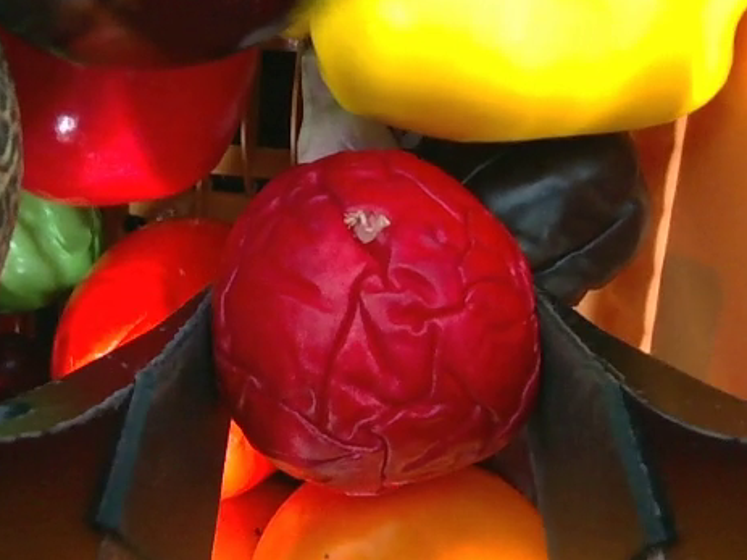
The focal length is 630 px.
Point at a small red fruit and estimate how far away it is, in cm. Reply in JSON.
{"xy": [376, 349], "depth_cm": 9.4}
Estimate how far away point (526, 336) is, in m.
0.11
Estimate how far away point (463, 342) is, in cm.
9.8
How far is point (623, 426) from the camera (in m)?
0.07
